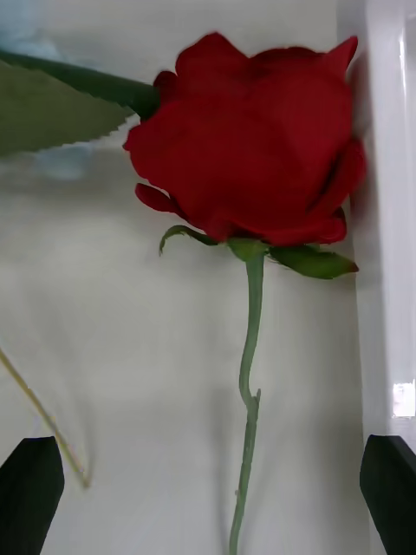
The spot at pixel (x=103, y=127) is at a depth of 0.16 m.
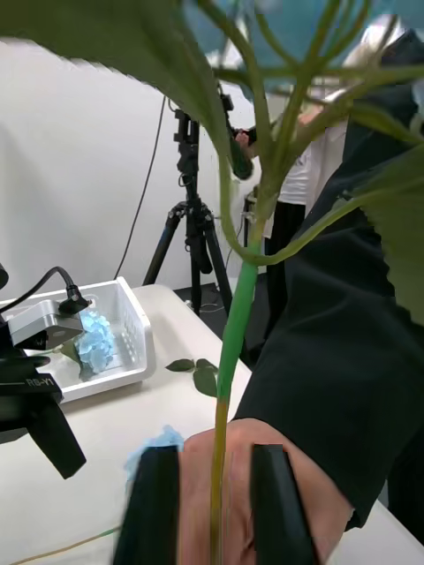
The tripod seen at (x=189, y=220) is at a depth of 1.11 m.
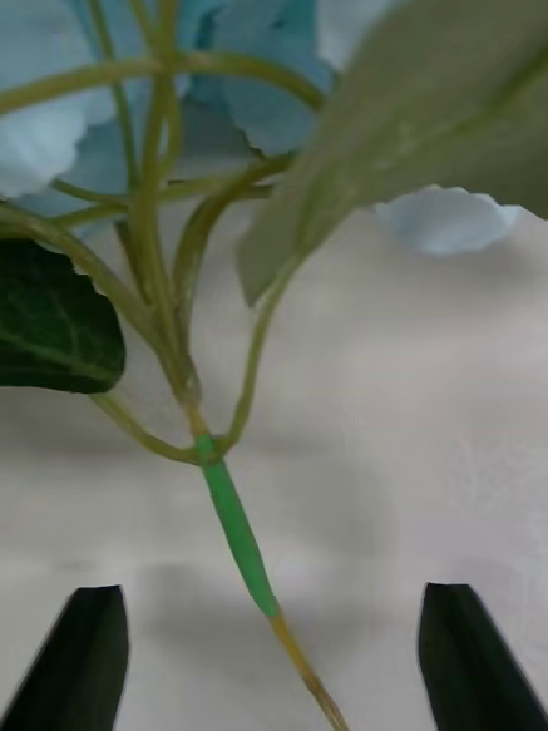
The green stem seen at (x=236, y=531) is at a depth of 0.11 m.
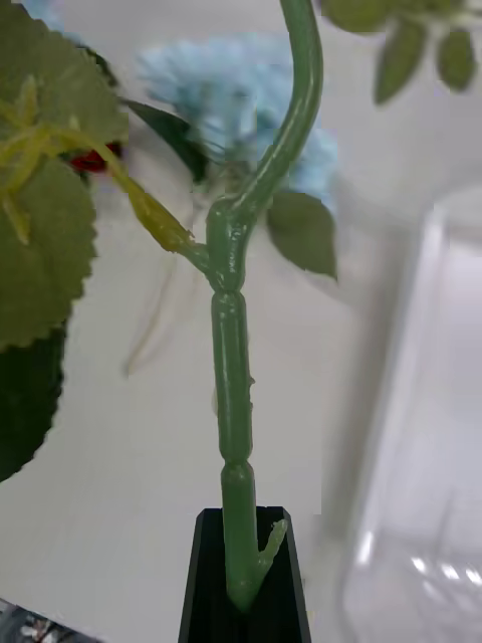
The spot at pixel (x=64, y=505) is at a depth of 0.40 m.
